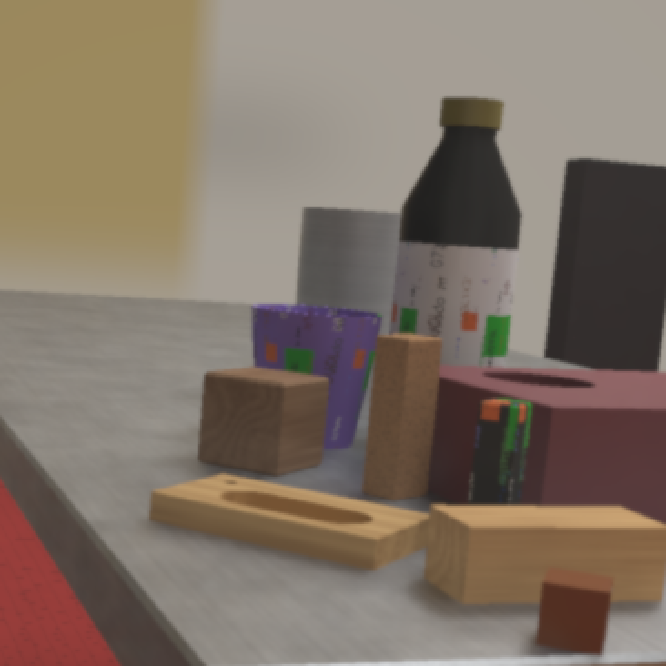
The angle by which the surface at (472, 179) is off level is 64°.
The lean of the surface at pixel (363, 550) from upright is 0°.
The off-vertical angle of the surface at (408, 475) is 0°.
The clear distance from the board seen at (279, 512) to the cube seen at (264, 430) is 6 cm.
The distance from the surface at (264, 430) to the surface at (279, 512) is 9 cm.
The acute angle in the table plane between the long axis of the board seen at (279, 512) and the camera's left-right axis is 27°.
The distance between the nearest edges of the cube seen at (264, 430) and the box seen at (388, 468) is 4 cm.
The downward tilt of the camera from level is 5°.
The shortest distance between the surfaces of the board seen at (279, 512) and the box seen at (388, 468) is 6 cm.
